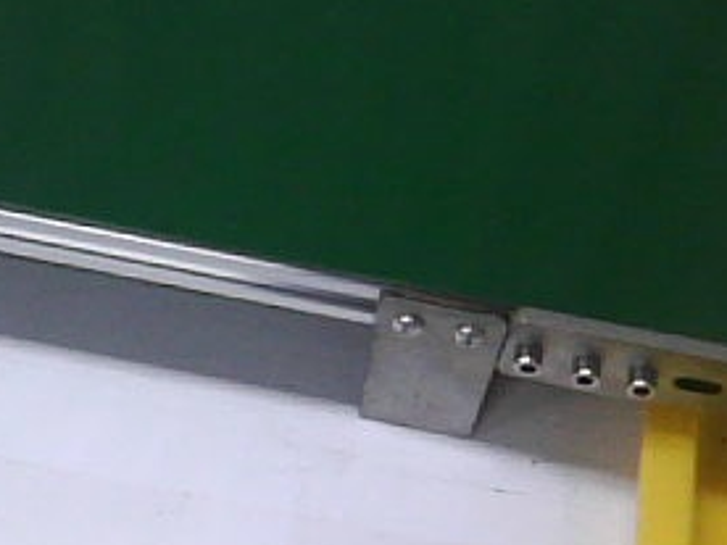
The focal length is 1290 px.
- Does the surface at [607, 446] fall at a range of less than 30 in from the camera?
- yes
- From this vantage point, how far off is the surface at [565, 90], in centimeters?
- Along the camera's viewing axis, the surface at [565, 90] is 36 cm out.
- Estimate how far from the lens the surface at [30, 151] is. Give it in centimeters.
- From where the picture was taken, the surface at [30, 151] is about 34 cm away.
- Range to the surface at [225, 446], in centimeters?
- In camera coordinates, the surface at [225, 446] has a depth of 38 cm.
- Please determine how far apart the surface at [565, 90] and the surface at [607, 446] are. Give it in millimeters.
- The straight-line distance between the surface at [565, 90] and the surface at [607, 446] is 104 mm.
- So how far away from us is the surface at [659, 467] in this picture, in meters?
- The z-distance from the camera to the surface at [659, 467] is 0.35 m.
